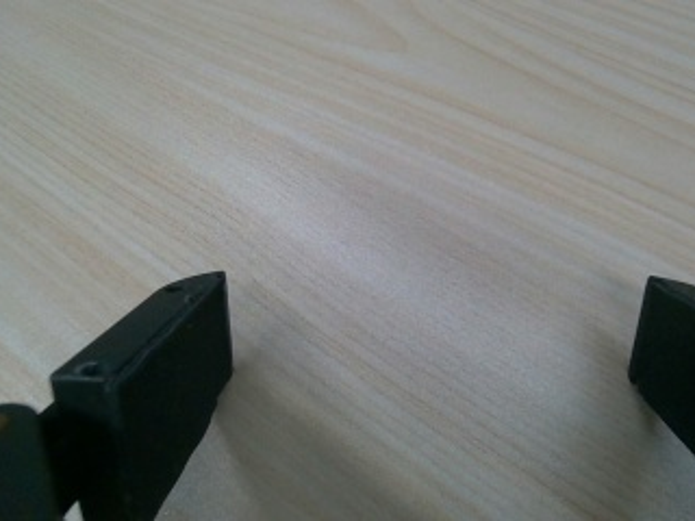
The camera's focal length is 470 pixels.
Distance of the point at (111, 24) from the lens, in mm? About 164mm.
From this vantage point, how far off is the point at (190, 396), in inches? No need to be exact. Estimated at 3in.
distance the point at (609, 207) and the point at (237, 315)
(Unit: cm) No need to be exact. ~10cm
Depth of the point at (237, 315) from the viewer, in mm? Roughly 111mm.
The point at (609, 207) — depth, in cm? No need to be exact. 12cm from the camera.
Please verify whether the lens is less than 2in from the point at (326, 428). no
